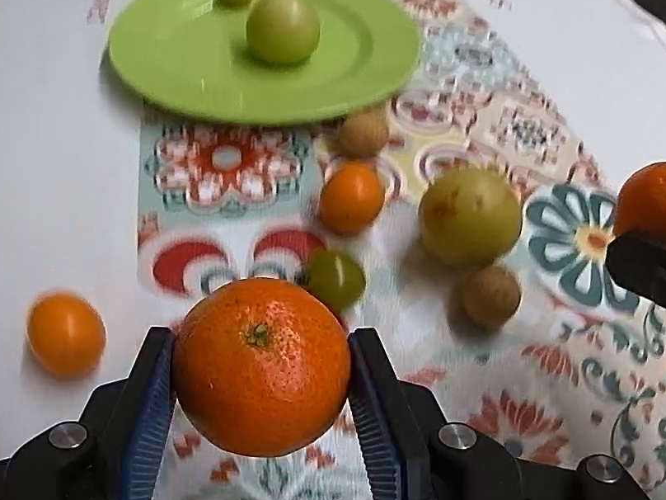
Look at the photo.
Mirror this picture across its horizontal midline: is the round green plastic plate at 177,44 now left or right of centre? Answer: left
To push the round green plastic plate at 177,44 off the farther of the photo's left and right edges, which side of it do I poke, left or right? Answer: left
